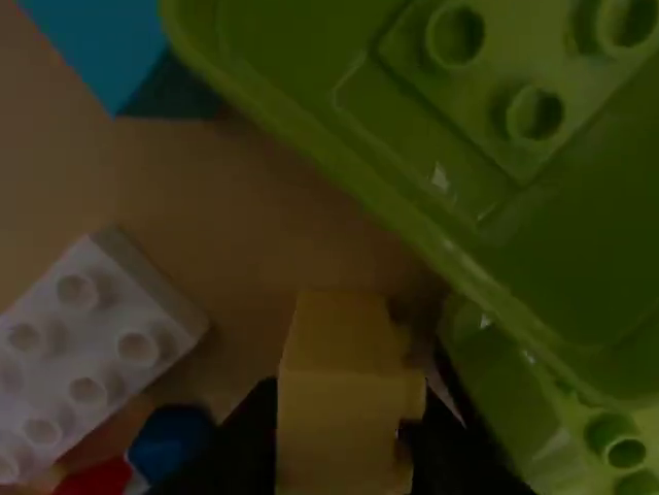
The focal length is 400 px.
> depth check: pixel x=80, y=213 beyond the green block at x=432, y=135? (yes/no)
Yes.
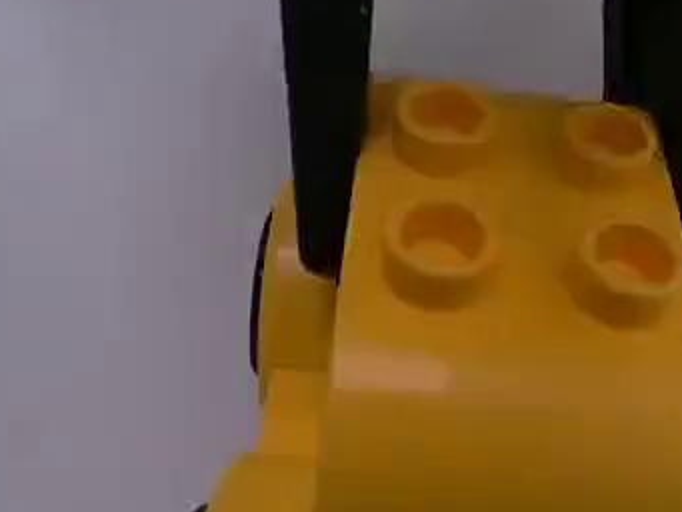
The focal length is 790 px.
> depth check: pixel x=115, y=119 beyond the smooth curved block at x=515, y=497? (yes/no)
Yes.
